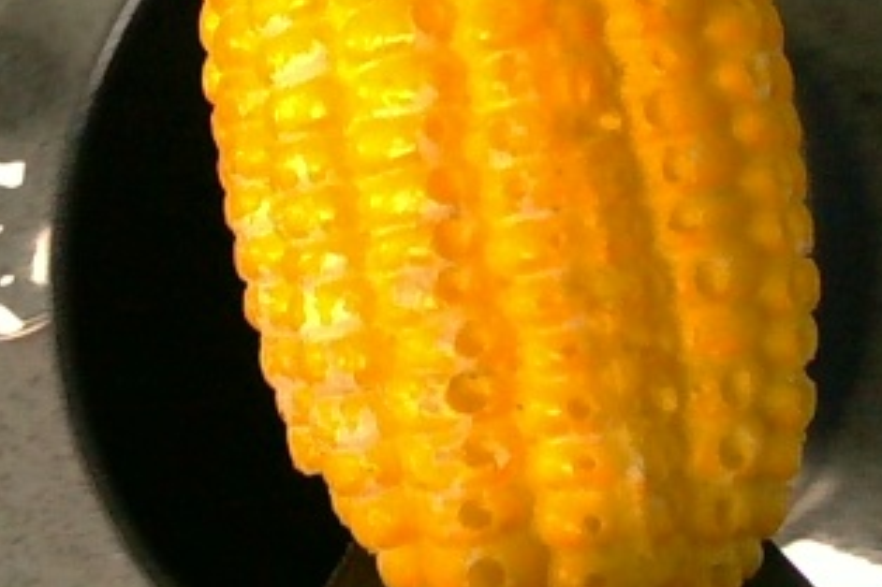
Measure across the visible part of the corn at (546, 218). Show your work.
Actual size ≈ 4.3 cm
Endpoints: (236, 253), (805, 190)
Apparent size = √((805 - 236)² + (253 - 190)²) = 572 px
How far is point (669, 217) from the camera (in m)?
0.076
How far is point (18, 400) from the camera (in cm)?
38.7
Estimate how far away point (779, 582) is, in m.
0.080
